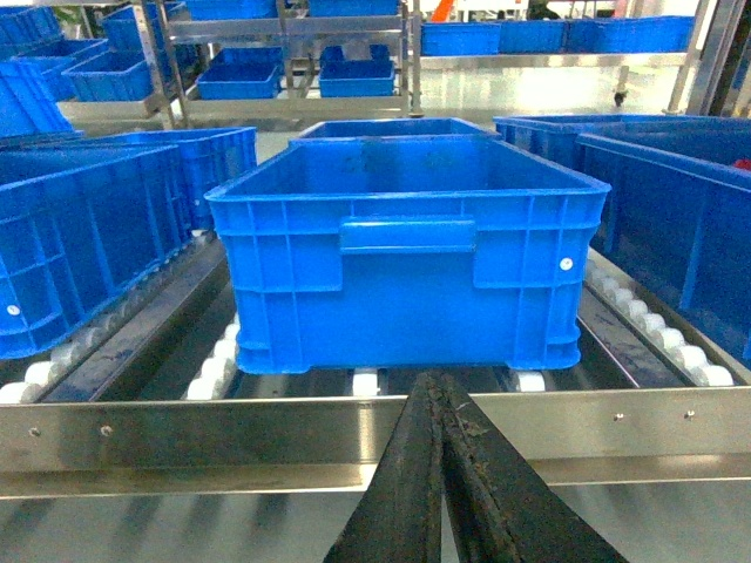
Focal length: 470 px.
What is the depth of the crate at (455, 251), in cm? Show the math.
Physical size ≈ 29.1 cm
Opposite edges: (228, 257), (586, 249)
Size in the image = √((586 − 228)² + (257 − 249)²) = 358 px
Distance = focal length × physical size / size in the image = 470 × 29.1 / 358 = 38.2 cm
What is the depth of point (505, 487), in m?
0.069
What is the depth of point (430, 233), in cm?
36.0
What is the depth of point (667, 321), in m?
0.566
